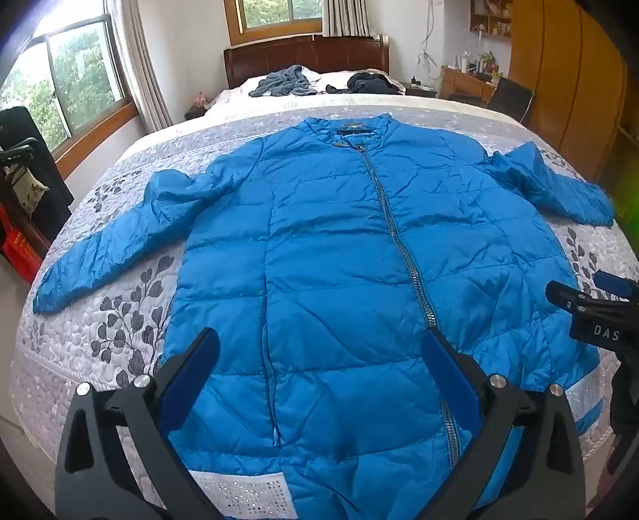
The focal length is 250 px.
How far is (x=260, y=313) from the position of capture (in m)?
0.185

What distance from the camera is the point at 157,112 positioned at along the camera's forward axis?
139.0 centimetres

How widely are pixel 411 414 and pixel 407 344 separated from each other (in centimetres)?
5.1

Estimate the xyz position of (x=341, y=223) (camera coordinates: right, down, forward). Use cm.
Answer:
(2.1, -4.0, 24.3)

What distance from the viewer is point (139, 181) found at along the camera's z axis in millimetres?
404

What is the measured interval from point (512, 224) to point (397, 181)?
16.2 centimetres

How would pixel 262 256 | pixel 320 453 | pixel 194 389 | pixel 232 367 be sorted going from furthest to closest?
pixel 262 256, pixel 232 367, pixel 320 453, pixel 194 389

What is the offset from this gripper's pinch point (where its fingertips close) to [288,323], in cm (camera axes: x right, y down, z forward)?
(-2.4, 0.9, 4.5)

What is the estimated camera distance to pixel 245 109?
1.997 feet

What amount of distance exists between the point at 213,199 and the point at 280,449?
0.893 ft

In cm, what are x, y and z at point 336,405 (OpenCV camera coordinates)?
(1.0, 9.3, 14.3)

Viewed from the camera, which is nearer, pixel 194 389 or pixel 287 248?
pixel 194 389

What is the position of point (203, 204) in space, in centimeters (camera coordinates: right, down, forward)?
(-14.3, -7.3, 26.8)

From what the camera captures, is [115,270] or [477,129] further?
[477,129]

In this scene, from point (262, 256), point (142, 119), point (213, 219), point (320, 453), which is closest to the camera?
point (320, 453)

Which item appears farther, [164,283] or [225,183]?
[225,183]

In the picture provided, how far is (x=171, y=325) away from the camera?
18.5 cm

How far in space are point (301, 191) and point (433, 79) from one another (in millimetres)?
3080

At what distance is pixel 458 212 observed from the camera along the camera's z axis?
9.80 inches

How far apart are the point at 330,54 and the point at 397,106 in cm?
224.7

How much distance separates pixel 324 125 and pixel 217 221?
0.985 ft

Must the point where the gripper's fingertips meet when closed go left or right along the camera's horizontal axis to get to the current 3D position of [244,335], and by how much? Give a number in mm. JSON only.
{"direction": "left", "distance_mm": 58}

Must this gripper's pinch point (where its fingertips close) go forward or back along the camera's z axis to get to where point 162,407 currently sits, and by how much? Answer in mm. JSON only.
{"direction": "back", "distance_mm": 75}

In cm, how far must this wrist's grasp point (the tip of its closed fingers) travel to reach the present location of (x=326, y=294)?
6.0

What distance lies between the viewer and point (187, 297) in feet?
0.665

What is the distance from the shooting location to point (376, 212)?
26.0 cm

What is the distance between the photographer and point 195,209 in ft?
0.858
